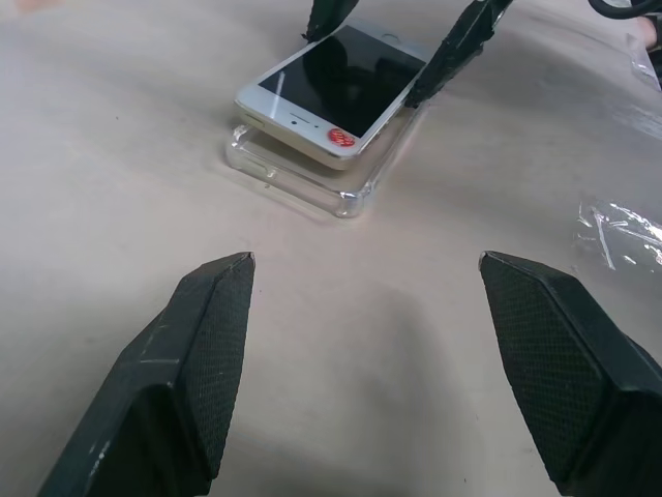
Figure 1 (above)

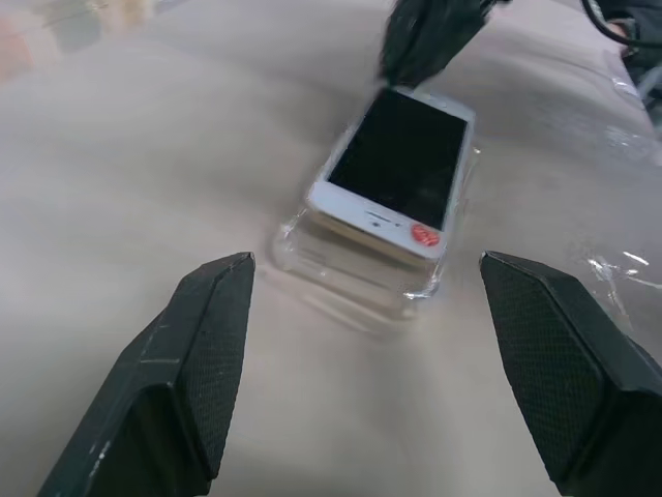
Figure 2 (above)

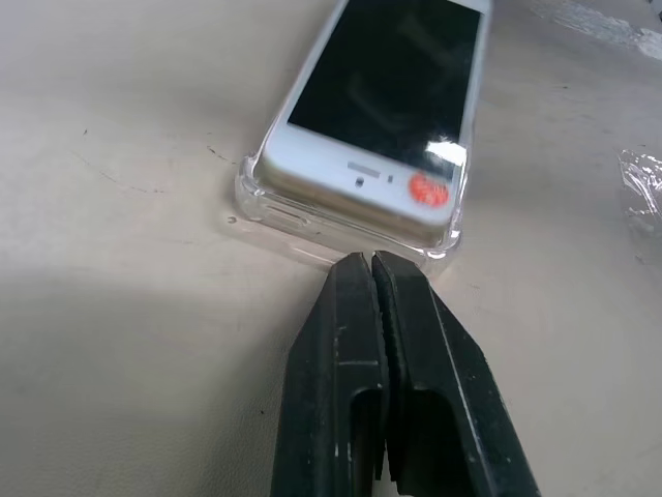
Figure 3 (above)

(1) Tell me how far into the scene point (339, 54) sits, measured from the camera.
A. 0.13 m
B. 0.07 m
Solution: A.
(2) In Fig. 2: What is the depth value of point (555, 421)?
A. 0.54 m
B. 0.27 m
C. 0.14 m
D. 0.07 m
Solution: D.
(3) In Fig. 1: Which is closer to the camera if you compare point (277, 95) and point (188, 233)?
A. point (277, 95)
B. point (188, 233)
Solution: B.
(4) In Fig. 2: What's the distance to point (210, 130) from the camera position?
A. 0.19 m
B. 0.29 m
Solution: A.
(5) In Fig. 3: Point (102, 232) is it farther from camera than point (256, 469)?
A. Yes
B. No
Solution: A.
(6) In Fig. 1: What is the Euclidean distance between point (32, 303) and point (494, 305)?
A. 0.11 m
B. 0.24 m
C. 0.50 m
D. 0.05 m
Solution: A.
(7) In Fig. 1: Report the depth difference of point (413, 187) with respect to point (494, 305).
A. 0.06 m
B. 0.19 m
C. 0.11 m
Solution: A.
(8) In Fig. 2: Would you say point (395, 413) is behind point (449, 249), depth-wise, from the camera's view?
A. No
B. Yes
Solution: A.
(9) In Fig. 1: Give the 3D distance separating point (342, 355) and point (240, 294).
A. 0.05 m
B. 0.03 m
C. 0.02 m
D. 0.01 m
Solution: B.
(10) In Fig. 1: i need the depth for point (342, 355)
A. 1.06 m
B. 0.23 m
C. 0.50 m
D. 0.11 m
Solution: D.
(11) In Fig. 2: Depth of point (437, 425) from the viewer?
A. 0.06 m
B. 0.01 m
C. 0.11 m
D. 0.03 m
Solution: C.
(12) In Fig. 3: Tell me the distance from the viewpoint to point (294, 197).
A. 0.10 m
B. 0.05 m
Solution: A.
